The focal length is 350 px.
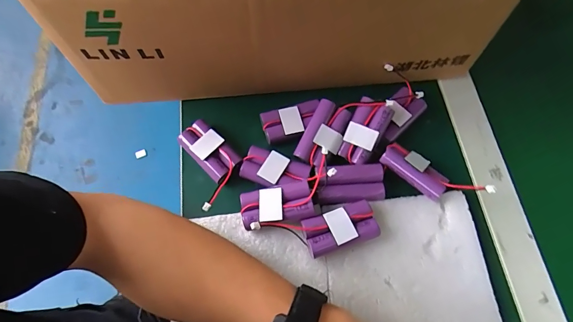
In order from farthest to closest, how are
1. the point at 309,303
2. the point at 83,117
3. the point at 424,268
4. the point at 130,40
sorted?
the point at 83,117
the point at 424,268
the point at 130,40
the point at 309,303

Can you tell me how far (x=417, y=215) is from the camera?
333mm

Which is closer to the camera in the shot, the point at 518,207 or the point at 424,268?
the point at 424,268

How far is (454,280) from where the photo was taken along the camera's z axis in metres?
0.310

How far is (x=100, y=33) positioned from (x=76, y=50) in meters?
0.037

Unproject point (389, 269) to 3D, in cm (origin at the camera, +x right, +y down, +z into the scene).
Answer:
(9.3, 9.8, 31.5)

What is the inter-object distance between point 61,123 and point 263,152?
1.110m

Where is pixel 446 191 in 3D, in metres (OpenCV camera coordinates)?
(0.156, 0.030, 0.340)

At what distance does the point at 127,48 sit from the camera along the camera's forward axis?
294 millimetres

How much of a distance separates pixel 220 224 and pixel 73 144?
1053 millimetres

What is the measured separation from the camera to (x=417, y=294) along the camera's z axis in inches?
12.11

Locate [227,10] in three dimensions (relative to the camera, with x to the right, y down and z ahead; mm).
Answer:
(-45, -114, 265)

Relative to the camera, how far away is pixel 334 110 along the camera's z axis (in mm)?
352

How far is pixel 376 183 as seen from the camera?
1.118 feet

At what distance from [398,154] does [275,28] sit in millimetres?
170

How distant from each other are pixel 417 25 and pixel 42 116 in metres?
1.278

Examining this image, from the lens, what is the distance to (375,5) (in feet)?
0.915

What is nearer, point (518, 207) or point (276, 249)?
point (276, 249)

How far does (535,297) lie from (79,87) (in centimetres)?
132.4

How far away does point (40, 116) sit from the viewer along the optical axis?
1169mm

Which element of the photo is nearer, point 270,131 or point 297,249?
point 297,249

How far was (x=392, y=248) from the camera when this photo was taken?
32.2 cm

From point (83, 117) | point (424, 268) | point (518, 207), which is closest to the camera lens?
point (424, 268)
